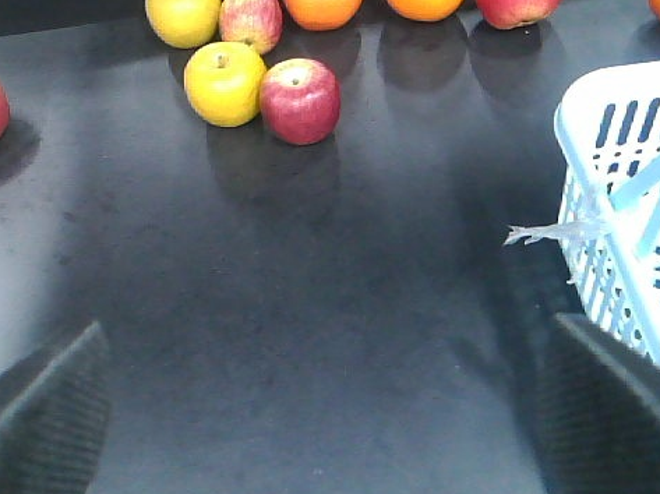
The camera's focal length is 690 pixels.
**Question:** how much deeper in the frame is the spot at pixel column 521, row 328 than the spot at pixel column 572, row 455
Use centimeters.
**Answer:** 41.7

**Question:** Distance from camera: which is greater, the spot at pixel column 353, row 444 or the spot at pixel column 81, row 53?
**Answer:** spot at pixel column 81, row 53

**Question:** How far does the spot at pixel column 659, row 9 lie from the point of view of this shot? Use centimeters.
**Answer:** 67.1

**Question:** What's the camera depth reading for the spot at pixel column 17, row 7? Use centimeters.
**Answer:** 75.5

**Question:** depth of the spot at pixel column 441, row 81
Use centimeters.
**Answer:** 68.5

